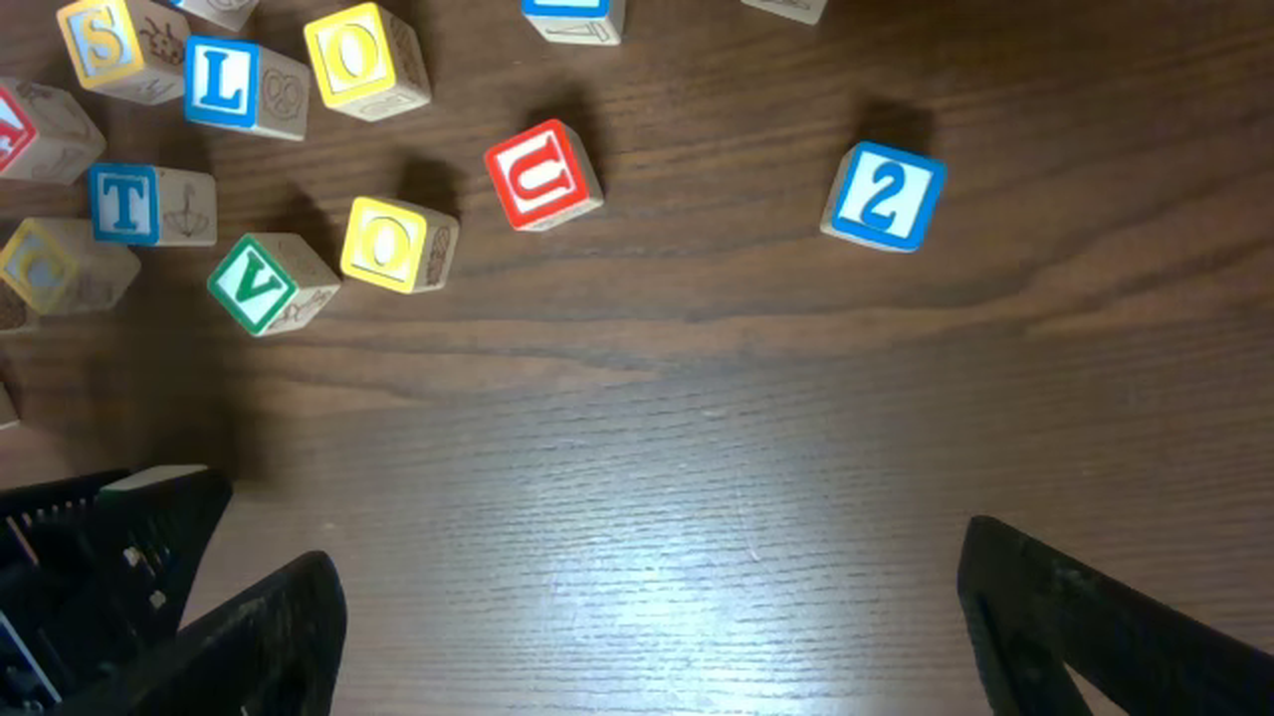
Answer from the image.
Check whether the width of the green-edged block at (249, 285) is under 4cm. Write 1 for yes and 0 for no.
1
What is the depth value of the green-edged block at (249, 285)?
~24.9cm
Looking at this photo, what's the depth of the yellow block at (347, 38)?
~22.7cm
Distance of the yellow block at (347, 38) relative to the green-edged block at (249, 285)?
~10.0cm
